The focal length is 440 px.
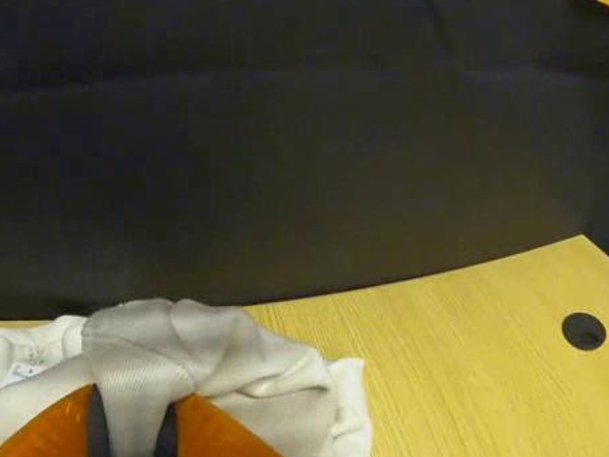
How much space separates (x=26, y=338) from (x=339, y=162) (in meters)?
0.307

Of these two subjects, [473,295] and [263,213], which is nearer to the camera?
[263,213]

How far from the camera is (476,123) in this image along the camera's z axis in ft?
0.943

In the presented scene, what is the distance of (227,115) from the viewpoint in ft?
0.720

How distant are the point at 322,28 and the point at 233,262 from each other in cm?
19.6

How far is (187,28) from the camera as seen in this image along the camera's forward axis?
0.175m

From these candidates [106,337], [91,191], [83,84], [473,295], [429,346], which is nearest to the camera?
[106,337]

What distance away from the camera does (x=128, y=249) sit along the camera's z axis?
27.6cm

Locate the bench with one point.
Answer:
[498,429]

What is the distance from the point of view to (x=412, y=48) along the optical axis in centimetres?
22.6

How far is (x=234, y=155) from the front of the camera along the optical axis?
0.241 m

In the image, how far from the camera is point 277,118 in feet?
0.758

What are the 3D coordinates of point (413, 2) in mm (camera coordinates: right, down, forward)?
(74, -133, 205)

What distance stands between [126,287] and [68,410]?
0.219 meters

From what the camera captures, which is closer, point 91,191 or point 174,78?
point 174,78

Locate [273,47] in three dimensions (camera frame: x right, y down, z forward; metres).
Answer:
(-0.009, -0.100, 0.198)

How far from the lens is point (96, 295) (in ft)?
1.017

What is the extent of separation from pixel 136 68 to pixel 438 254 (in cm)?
31.9
